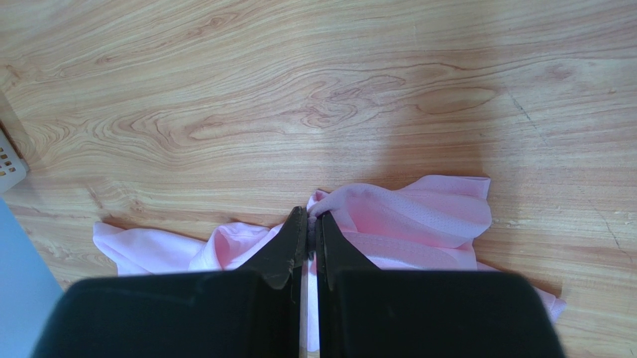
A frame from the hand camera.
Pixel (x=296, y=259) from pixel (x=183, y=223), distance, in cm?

My estimate is 32.6 cm.

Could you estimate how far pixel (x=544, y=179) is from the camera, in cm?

Looks like 19.1 cm.

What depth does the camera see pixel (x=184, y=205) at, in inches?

Pixel (x=184, y=205) sits about 14.1 in away.

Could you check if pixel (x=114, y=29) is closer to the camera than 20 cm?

no

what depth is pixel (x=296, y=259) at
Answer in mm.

It's about 86 mm away.

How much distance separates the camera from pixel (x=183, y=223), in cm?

The depth is 37.5 cm.

